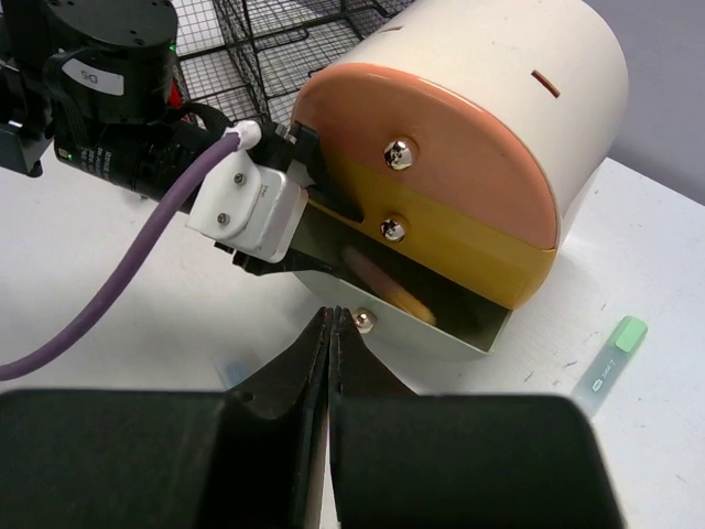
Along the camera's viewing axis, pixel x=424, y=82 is 10 inches out.
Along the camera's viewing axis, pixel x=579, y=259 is 19 inches out.
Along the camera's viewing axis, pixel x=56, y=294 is 19 inches out.
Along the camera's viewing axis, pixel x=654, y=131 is 21 inches out.
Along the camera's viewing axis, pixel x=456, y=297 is 14 inches out.
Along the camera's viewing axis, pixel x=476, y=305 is 14 inches out.
